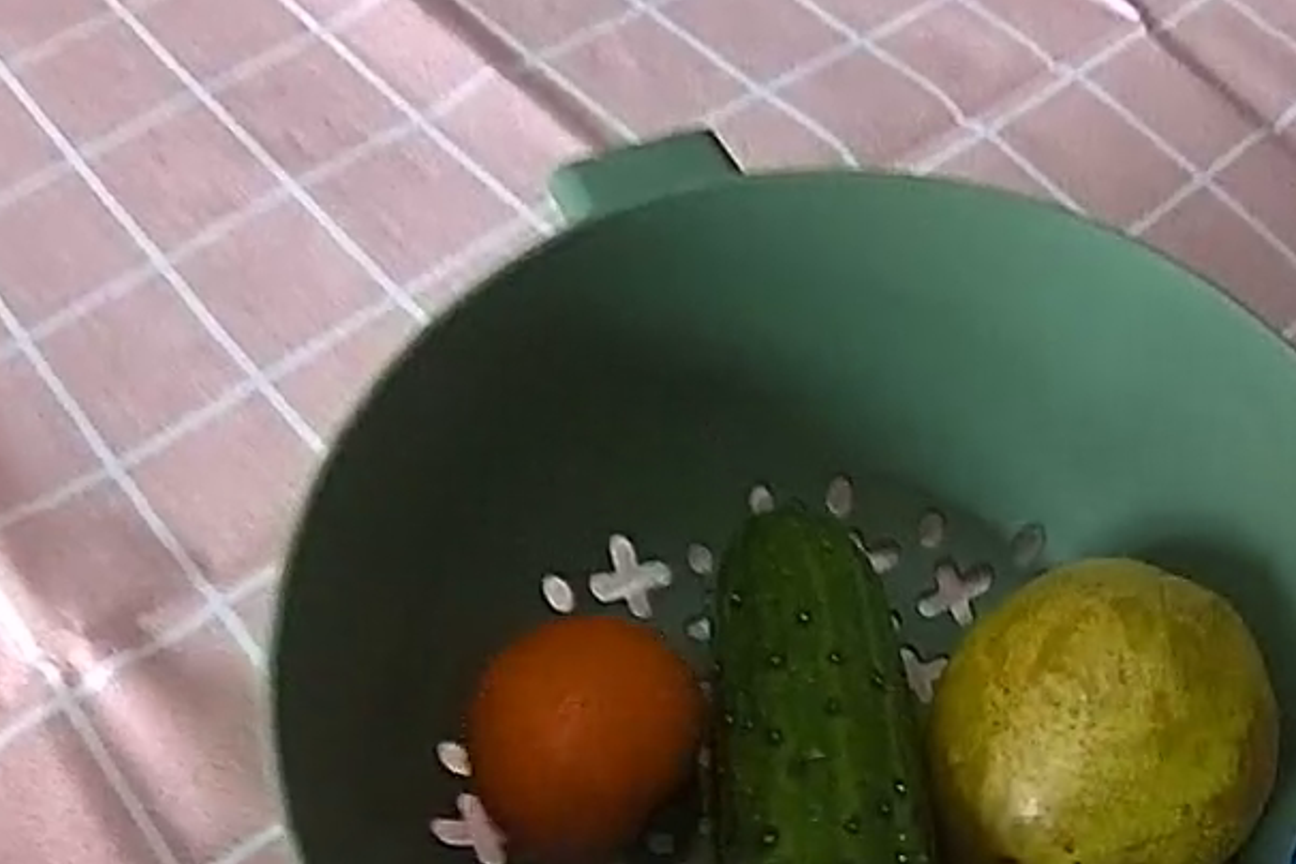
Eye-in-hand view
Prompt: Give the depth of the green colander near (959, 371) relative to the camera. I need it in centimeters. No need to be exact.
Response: approximately 31 centimeters

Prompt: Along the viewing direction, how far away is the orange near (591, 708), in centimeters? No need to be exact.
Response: approximately 27 centimeters

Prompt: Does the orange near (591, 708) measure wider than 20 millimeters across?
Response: yes

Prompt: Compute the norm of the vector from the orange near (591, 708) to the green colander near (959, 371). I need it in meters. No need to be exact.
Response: approximately 0.10 meters

